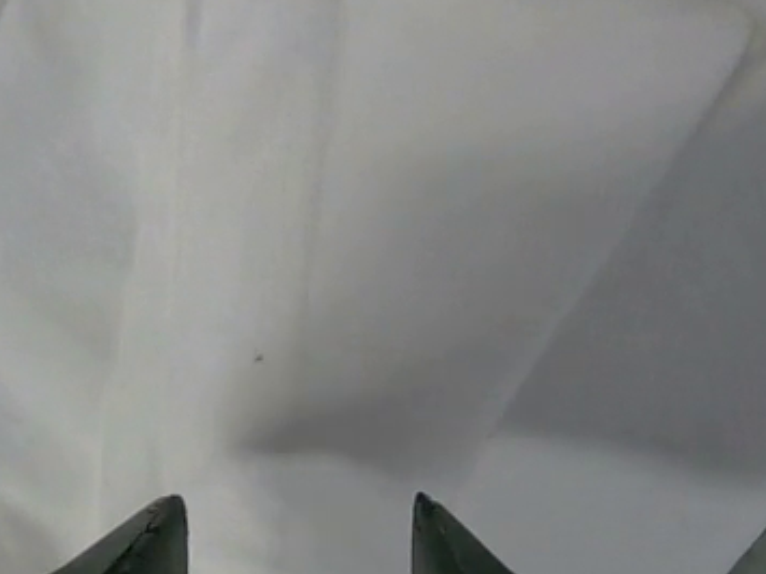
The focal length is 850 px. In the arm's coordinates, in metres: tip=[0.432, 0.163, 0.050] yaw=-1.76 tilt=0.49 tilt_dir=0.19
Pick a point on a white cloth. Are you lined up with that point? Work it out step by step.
White cloth: at (42, 214)
Spot straight below the gripper: (334, 435)
Gap right in the picture ≈ -0.059 m
Gap up in the picture ≈ 0.045 m
Picture right, in the arm's axes = (cos(yaw), sin(yaw)) = (cos(-1.76), sin(-1.76)) = (-0.188, -0.982)
Picture up, in the arm's axes = (-sin(yaw), cos(yaw)) = (0.982, -0.188)
Move = gap right · picture right + gap up · picture up = -0.059 · (-0.188, -0.982) + 0.045 · (0.982, -0.188) = (0.055, 0.049) m
Target = tip + move = (0.432, 0.163) + (0.055, 0.049) = (0.487, 0.212) m
Length of the move = √(0.055² + 0.049²) = 0.074 m
Lined up (within 0.02 m)? 0.074 ≥ 0.02, so no
